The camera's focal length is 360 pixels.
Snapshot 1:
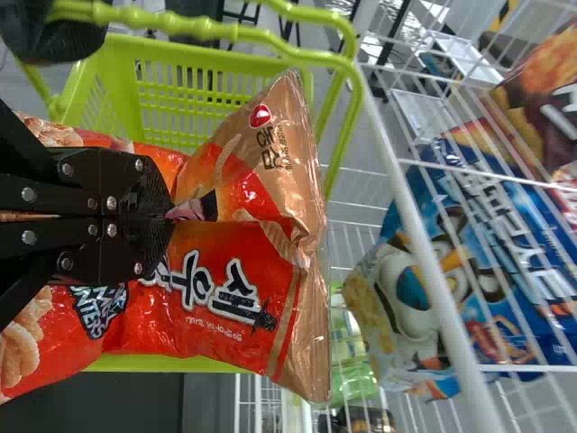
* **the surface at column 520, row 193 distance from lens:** 347 millimeters.
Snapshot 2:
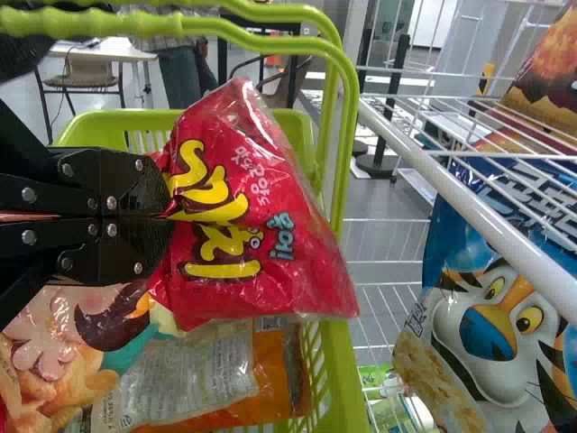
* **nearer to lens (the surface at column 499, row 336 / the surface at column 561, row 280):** The surface at column 561, row 280.
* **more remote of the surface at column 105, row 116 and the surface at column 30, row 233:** The surface at column 105, row 116.
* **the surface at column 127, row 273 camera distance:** 135 millimeters.
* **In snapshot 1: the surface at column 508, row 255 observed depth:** 332 millimeters.
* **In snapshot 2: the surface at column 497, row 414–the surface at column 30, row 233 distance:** 343 millimeters.
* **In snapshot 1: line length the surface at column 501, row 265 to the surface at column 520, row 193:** 76 millimeters.
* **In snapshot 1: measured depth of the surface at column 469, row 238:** 366 millimeters.
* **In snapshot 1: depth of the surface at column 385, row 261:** 443 millimeters.
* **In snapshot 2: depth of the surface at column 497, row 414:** 286 millimeters.
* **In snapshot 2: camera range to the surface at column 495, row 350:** 296 millimeters.
